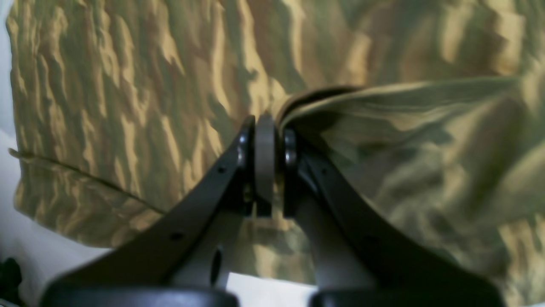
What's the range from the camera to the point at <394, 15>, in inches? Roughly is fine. 6
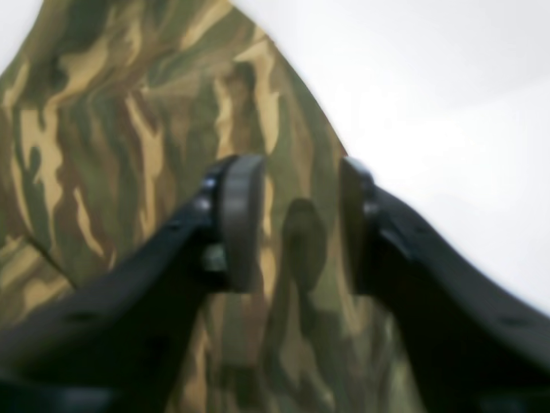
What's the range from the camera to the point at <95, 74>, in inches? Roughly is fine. 8
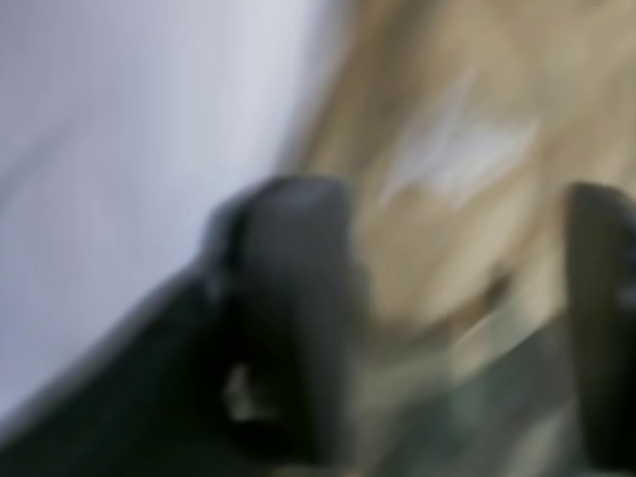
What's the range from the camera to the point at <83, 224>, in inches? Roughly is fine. 12
